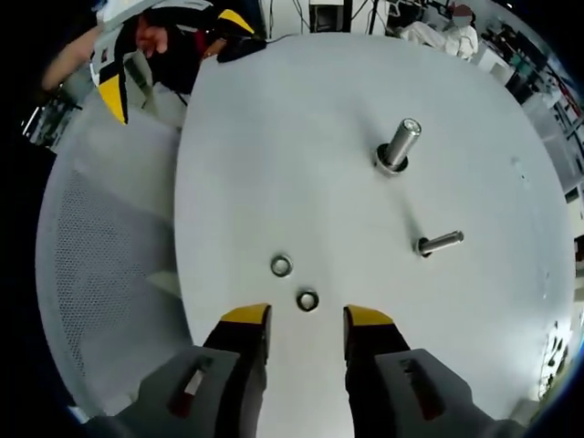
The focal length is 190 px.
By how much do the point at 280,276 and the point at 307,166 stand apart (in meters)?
0.110

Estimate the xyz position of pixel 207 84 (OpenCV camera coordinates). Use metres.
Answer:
(-0.166, -0.255, 0.256)

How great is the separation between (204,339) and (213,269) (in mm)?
74

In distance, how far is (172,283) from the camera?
0.180 meters

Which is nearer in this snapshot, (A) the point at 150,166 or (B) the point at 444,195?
(B) the point at 444,195

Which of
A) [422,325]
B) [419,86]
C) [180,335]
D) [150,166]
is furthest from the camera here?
[419,86]

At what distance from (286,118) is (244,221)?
0.135 meters

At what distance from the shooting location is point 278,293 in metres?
0.158

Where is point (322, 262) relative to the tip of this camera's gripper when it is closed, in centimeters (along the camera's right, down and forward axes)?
(1.7, -2.9, 3.7)

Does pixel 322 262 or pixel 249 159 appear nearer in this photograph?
pixel 322 262

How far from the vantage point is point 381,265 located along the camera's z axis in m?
0.158

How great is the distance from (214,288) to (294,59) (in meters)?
0.376

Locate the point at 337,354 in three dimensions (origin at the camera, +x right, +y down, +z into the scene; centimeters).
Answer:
(3.4, 11.5, 13.9)

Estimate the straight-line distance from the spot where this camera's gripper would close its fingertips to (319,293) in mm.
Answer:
34

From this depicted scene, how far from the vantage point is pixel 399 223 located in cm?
16.7

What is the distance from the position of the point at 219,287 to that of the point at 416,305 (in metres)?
0.185

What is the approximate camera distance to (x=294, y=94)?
0.732 feet

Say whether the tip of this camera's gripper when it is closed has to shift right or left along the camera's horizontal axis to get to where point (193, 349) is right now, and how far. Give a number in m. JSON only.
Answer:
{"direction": "left", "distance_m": 0.047}

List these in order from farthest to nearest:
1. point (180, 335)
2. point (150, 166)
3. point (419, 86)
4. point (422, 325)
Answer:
point (419, 86)
point (150, 166)
point (180, 335)
point (422, 325)

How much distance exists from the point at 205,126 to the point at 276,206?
0.540ft

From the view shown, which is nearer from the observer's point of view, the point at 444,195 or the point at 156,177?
the point at 444,195

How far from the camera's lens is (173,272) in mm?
187

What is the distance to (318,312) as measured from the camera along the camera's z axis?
0.497 ft

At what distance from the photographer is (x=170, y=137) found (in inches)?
9.05

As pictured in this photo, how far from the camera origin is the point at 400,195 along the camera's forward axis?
0.571 feet

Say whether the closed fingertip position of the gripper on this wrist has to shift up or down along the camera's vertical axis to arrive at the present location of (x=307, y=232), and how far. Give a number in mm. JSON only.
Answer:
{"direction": "up", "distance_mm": 54}

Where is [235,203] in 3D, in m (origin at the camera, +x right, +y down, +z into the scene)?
(-0.062, -0.020, 0.184)
